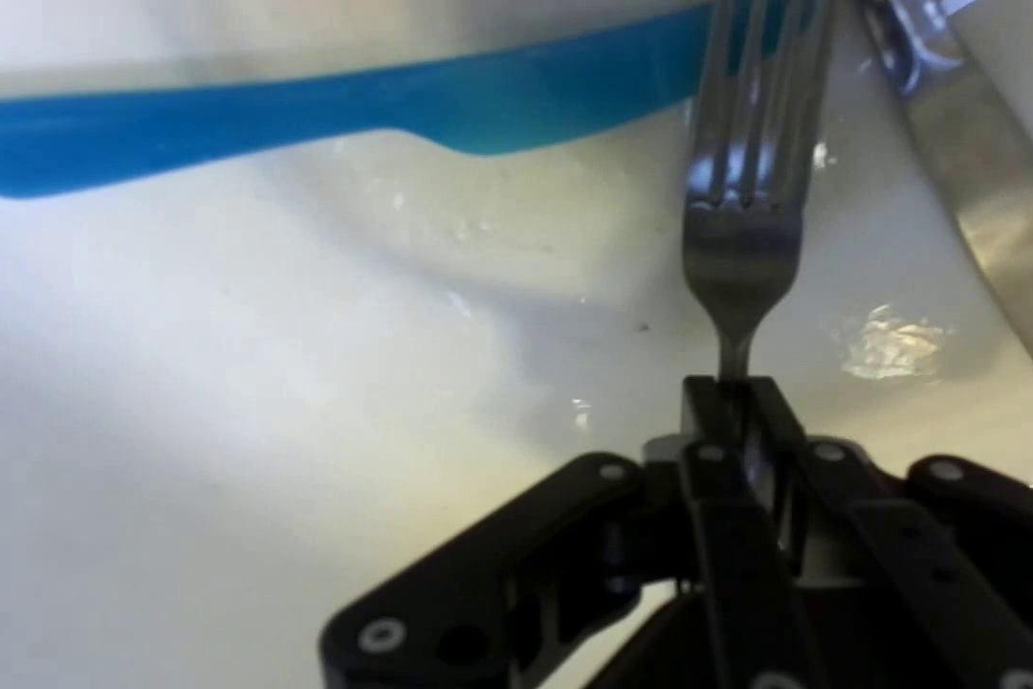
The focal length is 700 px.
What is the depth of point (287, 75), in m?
0.14
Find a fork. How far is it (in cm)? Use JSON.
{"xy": [760, 94], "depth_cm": 13.9}
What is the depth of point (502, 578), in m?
0.09
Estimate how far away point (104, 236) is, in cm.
16.2
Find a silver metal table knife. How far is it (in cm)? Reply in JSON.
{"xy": [999, 188], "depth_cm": 15.6}
